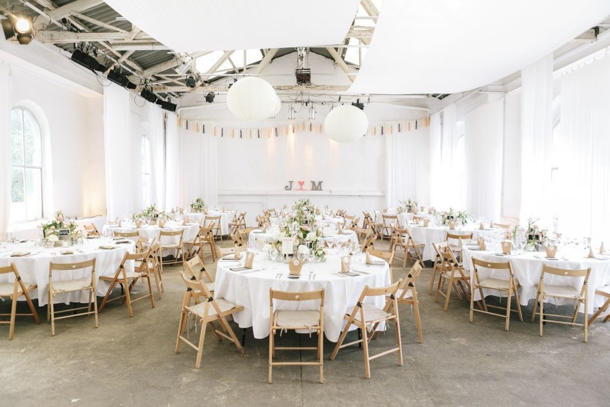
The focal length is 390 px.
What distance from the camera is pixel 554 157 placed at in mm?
8367

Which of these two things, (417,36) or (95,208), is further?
(95,208)

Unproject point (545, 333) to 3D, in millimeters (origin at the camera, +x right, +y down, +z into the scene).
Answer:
(2743, 1484, 4418)

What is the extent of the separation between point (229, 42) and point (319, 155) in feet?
31.6

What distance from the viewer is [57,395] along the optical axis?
3141 mm

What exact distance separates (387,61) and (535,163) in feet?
12.7

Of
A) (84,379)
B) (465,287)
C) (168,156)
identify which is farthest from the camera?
(168,156)

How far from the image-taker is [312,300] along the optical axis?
379cm

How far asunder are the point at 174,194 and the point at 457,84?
9.07 metres

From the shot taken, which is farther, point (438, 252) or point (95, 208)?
point (95, 208)

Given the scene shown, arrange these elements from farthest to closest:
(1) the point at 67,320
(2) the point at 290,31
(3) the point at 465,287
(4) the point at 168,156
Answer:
(4) the point at 168,156 → (3) the point at 465,287 → (1) the point at 67,320 → (2) the point at 290,31

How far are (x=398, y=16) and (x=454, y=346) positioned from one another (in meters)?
3.48

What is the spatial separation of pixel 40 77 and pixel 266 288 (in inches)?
287

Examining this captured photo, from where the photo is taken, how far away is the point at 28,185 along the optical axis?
809 centimetres

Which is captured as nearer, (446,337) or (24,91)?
(446,337)

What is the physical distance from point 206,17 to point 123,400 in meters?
3.38

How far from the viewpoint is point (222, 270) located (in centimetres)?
407

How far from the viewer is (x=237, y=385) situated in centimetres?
329

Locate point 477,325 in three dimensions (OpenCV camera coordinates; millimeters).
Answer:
(2101, 1479, 4699)

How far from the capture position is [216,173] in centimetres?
1372

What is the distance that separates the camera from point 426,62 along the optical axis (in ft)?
17.5

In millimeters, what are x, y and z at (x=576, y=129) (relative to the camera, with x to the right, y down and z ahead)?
(4596, -1249, 6555)

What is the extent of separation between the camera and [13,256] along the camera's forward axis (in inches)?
187
